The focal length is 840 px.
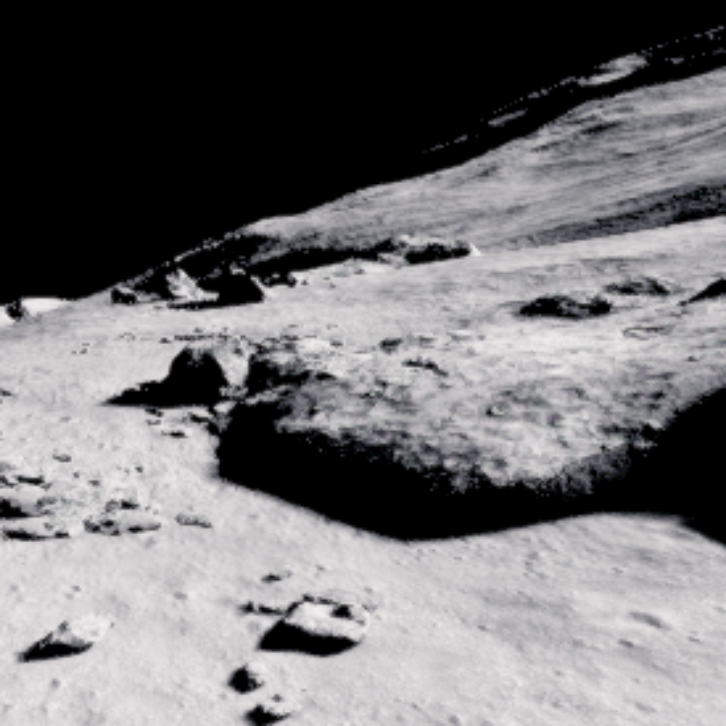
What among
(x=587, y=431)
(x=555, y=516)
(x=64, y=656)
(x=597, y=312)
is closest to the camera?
(x=64, y=656)

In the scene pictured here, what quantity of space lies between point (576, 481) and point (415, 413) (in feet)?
16.5

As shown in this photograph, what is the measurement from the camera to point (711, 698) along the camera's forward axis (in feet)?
33.0

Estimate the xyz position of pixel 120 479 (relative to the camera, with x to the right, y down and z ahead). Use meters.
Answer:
(-6.08, 2.92, 20.43)

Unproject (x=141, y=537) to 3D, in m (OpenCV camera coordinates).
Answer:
(-4.72, 3.70, 17.18)

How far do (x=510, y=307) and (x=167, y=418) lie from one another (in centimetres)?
1759

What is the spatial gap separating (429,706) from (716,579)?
6.12 m

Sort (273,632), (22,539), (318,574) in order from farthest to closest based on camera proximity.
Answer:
(22,539) > (318,574) > (273,632)

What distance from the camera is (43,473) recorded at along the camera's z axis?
20.3m

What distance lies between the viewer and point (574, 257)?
6123cm

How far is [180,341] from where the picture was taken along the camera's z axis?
45.8m

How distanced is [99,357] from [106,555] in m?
26.5

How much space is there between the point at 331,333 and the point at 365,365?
18172mm

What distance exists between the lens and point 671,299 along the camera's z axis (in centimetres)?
3673

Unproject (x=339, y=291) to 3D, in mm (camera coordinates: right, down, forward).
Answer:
(-2027, -4658, 64433)

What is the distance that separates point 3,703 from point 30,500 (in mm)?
8344

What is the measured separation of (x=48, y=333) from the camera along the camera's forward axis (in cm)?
5486

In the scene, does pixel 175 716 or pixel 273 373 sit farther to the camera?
pixel 273 373

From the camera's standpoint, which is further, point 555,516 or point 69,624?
point 555,516

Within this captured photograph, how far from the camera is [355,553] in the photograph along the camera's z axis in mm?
16417

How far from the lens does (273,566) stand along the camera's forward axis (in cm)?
1562

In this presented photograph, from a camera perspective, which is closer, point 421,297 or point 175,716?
point 175,716

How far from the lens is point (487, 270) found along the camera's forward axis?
62809 millimetres
